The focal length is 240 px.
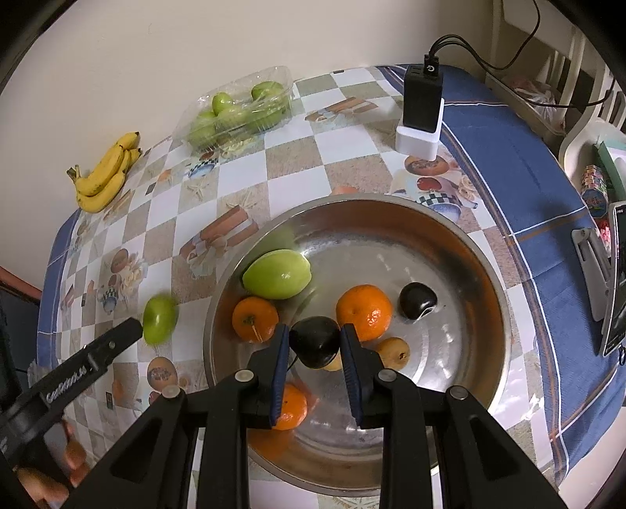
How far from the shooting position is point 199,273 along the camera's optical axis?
23.5cm

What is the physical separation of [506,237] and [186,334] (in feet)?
1.09

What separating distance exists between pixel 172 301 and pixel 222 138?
0.777 ft

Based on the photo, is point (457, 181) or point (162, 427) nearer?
point (162, 427)

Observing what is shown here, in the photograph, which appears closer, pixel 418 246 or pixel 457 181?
pixel 418 246

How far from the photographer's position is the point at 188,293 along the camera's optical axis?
230 millimetres

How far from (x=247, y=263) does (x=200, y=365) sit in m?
0.11

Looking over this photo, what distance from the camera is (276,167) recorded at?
10.36 inches

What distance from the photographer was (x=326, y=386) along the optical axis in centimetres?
17.1

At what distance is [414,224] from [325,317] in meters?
0.11

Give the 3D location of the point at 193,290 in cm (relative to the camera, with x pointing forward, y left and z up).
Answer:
(23.0, 12.4, -2.3)

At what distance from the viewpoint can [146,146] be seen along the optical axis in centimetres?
38.8

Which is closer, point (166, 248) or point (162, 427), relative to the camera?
point (162, 427)

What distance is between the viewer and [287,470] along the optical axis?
126mm

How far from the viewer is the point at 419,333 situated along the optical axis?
0.554 feet

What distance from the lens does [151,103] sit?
30.7cm

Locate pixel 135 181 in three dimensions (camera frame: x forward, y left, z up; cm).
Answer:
(35.6, 34.7, 17.2)
